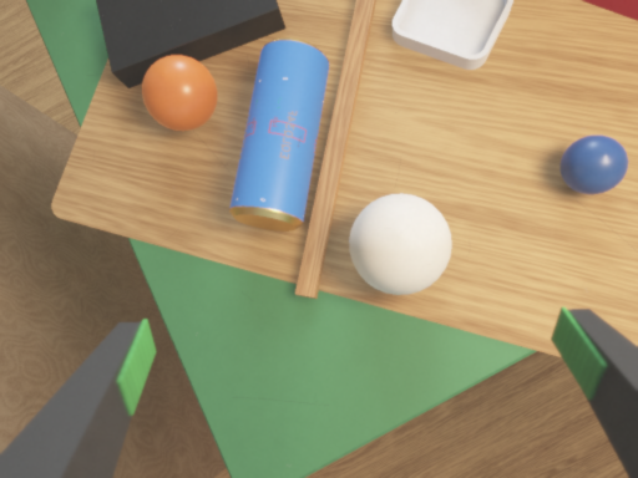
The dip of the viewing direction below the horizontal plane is 75°.
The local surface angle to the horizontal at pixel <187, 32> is 0°.
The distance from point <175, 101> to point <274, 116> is 79 millimeters.
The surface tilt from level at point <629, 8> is 90°.
